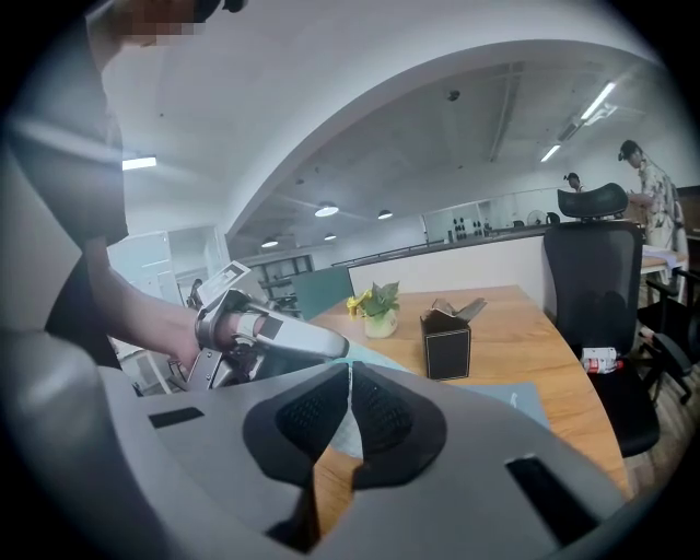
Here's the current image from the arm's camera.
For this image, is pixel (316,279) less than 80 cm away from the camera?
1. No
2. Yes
1
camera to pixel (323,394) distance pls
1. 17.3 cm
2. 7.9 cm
2
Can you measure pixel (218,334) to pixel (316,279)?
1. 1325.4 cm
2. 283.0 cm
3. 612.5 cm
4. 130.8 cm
4
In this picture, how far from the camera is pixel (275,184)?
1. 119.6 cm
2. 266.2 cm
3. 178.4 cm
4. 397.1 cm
3
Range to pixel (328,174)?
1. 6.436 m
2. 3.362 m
2
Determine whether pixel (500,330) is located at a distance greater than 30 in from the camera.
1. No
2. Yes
1
